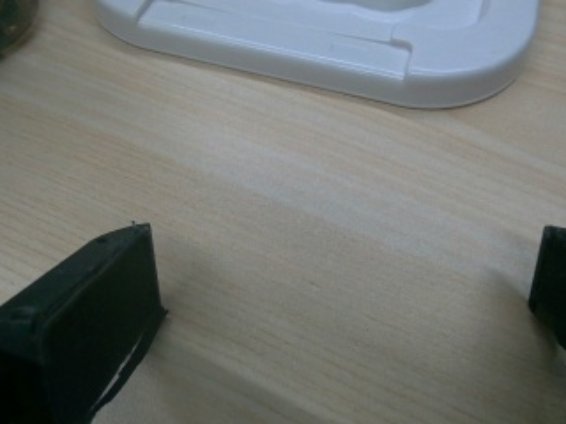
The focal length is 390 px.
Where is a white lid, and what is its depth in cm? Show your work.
Pixel: (418, 53)
Opposite edges: (172, 53), (524, 53)
Size in the image = 524 - 172 = 352 px
Physical size ≈ 11.8 cm
Depth = focal length × physical size / size in the image = 390 × 11.8 / 352 = 13.1 cm
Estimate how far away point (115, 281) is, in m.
0.070
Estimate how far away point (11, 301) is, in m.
0.056
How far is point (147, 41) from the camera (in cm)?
13.5
